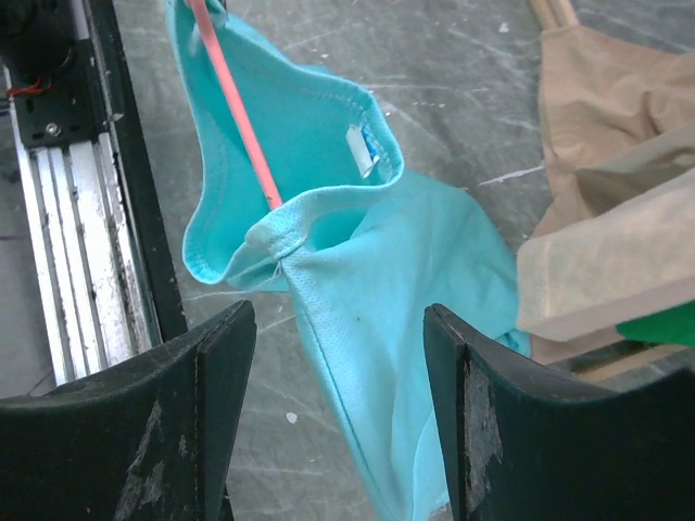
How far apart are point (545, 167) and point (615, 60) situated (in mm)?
134

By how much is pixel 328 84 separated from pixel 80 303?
13.82 inches

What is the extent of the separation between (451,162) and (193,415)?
0.42 metres

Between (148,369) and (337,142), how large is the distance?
0.498 ft

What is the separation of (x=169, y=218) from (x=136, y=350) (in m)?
0.13

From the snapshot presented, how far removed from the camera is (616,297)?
0.19 metres

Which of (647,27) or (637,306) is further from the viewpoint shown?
(647,27)

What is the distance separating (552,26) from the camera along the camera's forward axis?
0.50m

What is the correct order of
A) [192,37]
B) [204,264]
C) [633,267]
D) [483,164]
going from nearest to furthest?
[192,37] → [633,267] → [204,264] → [483,164]

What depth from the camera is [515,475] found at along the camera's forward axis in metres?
0.07

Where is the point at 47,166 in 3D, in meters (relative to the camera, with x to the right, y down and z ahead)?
(-0.312, -0.092, 0.427)

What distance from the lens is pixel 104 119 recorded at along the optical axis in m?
0.45

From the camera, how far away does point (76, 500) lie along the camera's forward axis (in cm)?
5.5

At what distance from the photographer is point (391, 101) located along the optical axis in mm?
479

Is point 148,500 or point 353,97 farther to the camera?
point 353,97

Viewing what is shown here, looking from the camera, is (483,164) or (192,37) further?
(483,164)

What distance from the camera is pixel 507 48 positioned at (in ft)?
1.67

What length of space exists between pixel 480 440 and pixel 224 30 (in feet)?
0.53

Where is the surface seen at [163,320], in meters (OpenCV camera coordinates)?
(-0.189, 0.062, 0.417)

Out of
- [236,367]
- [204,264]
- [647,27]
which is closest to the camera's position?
[236,367]

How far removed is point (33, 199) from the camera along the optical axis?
418mm

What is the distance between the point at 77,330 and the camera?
0.40 m

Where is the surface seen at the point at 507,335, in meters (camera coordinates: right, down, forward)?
(0.141, 0.073, 0.394)
